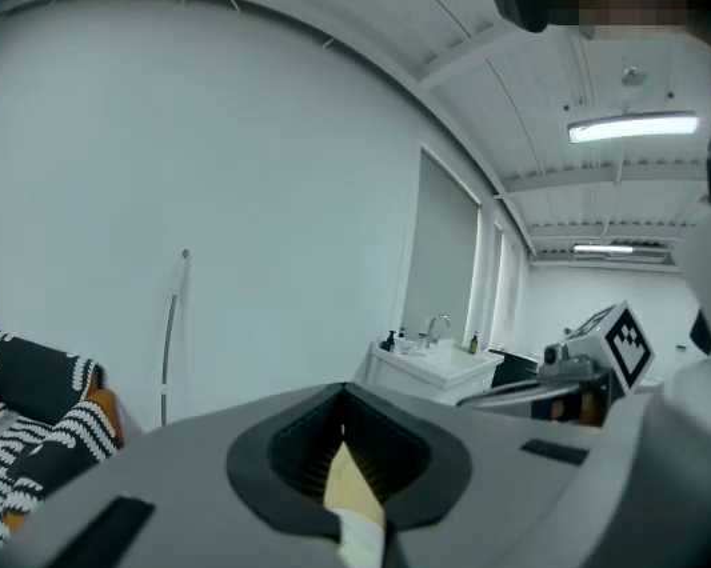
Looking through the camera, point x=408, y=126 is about 52.5 in away.
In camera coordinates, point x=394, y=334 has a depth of 45.7 in.
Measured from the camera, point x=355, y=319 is 43.4 in away.
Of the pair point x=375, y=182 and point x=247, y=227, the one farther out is point x=375, y=182.
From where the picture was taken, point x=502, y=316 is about 124.0 in away.
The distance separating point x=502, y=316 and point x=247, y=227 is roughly 156.4 in.
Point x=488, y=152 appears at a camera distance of 76.1 in.
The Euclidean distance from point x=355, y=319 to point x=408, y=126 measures 59.7 in.
